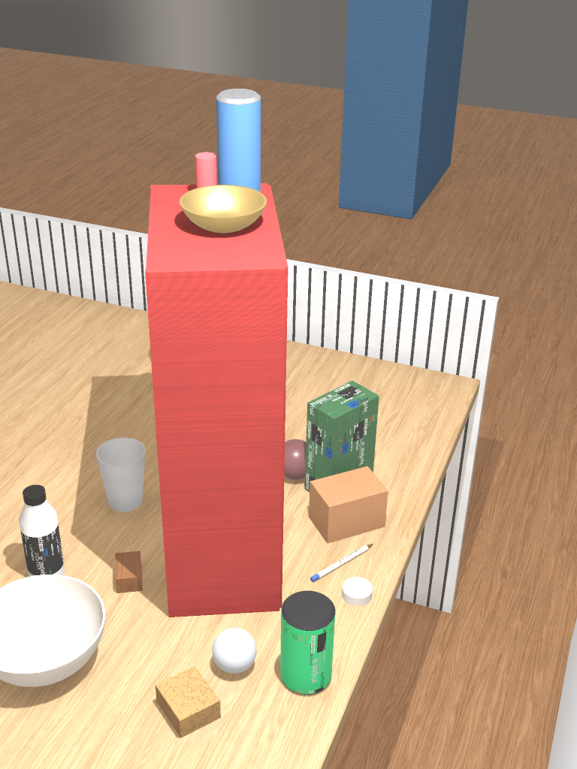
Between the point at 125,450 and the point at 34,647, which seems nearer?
the point at 34,647

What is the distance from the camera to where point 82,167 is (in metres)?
4.526

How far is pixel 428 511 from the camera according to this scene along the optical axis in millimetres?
1562

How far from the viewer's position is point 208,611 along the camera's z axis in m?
1.340

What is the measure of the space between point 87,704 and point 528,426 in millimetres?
1885

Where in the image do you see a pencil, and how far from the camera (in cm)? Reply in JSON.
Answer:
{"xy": [339, 562], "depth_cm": 142.5}

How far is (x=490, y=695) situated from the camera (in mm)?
2007

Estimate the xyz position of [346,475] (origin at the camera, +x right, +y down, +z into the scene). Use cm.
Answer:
(8.9, 13.9, 149.3)

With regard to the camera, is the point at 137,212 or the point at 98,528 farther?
the point at 137,212

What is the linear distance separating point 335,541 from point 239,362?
45.0 centimetres

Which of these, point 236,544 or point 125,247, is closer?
point 236,544

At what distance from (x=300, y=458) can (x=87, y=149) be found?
11.662ft

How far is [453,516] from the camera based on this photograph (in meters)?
2.056

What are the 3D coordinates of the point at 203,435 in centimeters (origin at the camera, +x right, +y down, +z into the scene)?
(-10.2, 6.1, 118.0)

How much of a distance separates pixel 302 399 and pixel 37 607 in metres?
0.663

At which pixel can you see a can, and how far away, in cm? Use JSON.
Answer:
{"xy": [306, 642], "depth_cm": 117.7}

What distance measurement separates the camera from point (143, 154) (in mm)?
4693

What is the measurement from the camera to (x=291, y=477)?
1574 mm

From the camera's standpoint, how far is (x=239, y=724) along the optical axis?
3.913 feet
